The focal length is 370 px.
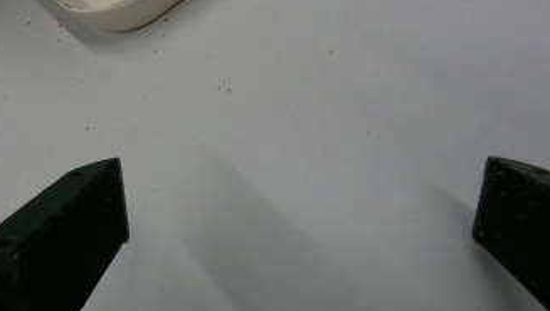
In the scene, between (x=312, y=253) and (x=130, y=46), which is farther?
(x=130, y=46)

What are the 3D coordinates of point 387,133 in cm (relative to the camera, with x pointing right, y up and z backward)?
(3.7, 0.7, -12.3)

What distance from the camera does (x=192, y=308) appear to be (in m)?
0.105

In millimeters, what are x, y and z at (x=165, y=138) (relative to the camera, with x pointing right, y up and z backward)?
(-41, 6, -136)

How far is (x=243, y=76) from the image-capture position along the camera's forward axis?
14.6cm

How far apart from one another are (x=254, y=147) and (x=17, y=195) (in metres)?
0.091

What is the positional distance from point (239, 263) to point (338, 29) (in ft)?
0.329

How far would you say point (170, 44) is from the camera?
0.163 meters

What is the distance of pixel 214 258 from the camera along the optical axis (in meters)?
0.111

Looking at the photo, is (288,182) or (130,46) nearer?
(288,182)

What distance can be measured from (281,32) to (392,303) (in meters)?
0.111

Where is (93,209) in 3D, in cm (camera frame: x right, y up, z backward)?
(-3.7, -1.1, -7.4)

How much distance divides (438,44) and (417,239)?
0.251 ft

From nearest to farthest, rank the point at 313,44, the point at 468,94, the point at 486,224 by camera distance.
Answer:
the point at 486,224, the point at 468,94, the point at 313,44

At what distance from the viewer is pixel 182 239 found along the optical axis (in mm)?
115

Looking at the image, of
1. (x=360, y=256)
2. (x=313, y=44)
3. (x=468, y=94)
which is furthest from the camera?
(x=313, y=44)

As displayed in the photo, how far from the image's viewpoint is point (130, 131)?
0.141 metres

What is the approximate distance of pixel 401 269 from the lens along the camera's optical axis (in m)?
0.101

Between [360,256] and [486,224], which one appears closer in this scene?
[486,224]

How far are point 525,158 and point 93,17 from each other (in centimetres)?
17.4

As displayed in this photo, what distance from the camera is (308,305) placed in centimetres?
10.0

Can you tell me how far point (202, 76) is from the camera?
149 mm

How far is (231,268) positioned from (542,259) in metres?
0.075
